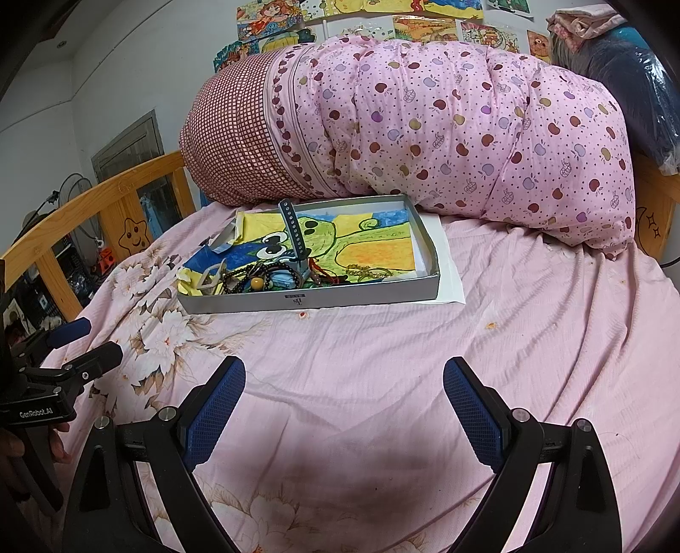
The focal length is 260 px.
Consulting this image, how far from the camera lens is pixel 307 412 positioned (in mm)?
196

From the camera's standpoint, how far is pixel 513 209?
1.114 feet

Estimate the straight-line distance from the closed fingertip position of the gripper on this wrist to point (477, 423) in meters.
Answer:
0.07

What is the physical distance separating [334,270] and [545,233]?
14.60 inches

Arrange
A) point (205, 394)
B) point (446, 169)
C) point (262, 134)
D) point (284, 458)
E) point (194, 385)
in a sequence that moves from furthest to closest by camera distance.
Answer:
point (262, 134)
point (446, 169)
point (194, 385)
point (284, 458)
point (205, 394)

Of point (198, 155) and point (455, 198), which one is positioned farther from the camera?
point (198, 155)

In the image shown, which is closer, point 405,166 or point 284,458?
point 284,458

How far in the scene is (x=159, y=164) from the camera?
1.615 ft

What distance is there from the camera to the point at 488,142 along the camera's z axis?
0.975 feet

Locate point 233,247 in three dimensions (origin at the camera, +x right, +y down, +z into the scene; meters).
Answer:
(-0.205, -0.074, 0.460)

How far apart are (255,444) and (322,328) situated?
0.463 feet

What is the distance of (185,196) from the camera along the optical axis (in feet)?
2.01

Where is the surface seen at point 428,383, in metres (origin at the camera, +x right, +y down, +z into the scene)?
(0.073, 0.083, 0.203)

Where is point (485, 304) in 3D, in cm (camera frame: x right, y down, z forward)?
(16.1, 2.0, 26.2)

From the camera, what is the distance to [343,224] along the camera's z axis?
0.45m

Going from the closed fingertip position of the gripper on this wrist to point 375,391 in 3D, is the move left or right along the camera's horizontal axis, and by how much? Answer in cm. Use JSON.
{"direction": "right", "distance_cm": 2.7}

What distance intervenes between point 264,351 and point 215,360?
5.9cm

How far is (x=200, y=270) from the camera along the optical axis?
14.77 inches

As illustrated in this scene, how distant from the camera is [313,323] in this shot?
0.28 meters

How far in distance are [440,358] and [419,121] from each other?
340mm

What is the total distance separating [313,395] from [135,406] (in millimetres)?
207

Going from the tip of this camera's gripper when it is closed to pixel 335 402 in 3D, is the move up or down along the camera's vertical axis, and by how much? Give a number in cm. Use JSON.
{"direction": "down", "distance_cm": 6.0}

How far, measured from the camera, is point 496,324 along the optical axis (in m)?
0.24

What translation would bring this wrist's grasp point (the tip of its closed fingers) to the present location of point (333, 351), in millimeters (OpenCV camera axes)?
(-10, 26, 120)

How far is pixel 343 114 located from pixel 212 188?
42.8 centimetres

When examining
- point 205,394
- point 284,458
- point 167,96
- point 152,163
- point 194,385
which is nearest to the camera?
point 205,394

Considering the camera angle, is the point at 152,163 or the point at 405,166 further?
the point at 152,163
